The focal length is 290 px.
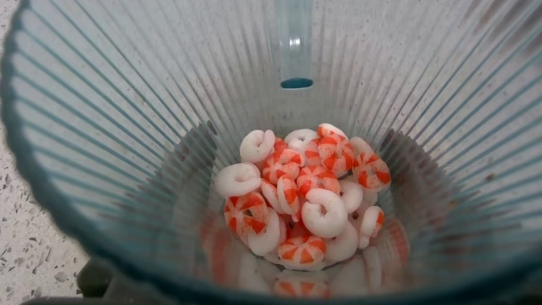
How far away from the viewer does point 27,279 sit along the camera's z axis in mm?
136

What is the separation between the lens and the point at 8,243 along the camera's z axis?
14.5cm

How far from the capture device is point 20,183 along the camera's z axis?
0.524ft

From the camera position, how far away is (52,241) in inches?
5.62

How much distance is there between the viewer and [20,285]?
0.444 feet
